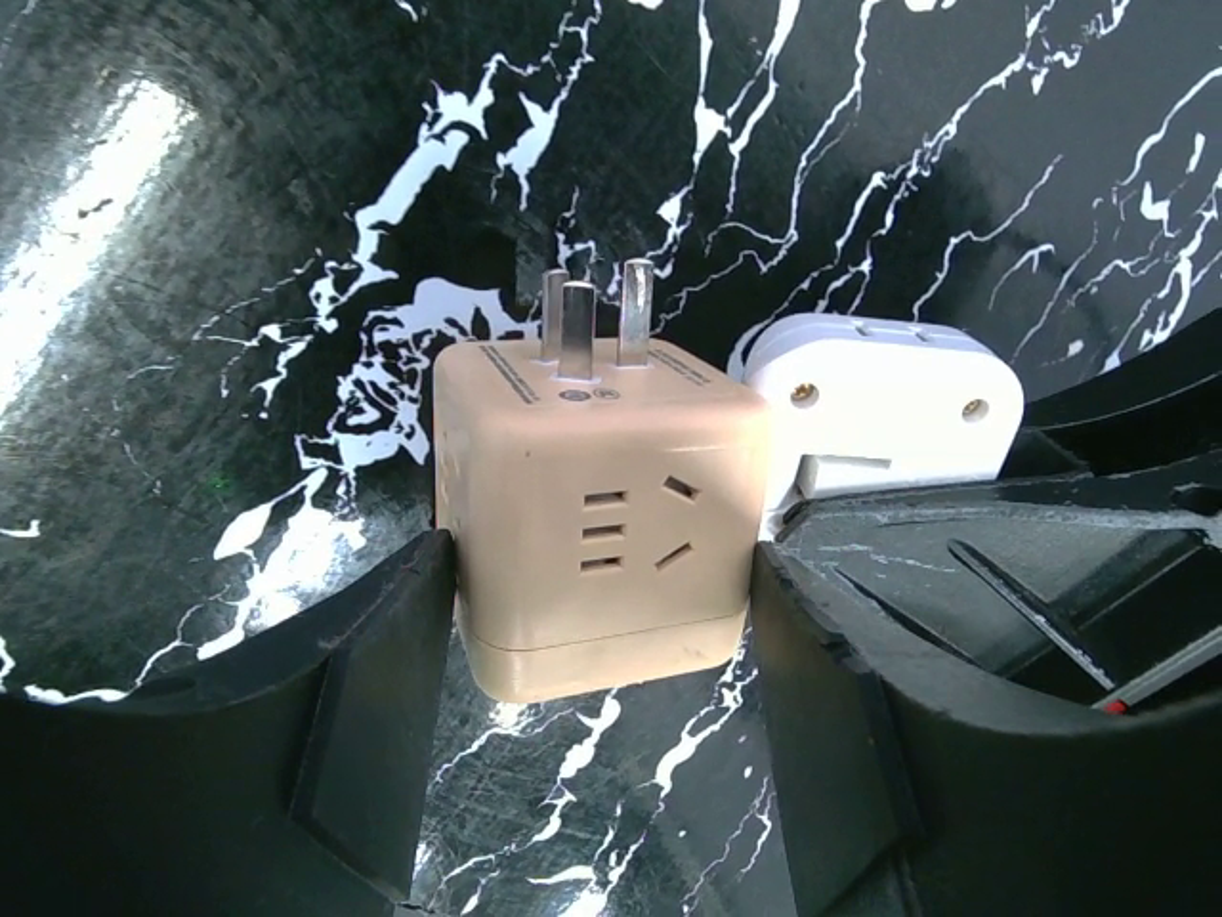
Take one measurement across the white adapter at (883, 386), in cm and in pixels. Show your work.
Real span ≈ 3.6 cm
Opposite edges: (875, 319), (896, 487)
Span in the image = √((896 − 875)² + (487 − 319)²) = 169 px
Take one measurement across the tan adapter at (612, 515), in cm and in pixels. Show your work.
Real span ≈ 7.8 cm
Opposite edges: (566, 274), (644, 679)
Span in the image = √((644 − 566)² + (679 − 274)²) = 412 px
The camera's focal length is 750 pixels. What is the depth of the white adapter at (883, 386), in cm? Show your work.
Distance from the camera = focal length × real span ÷ span in the image = 750 × 3.6 ÷ 169 = 16.0 cm
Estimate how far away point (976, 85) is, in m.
0.19
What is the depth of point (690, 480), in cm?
13.2
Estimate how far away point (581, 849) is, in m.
0.23
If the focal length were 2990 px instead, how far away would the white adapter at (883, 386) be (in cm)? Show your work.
Distance from the camera = focal length × real span ÷ span in the image = 2990 × 3.6 ÷ 169 = 63.7 cm
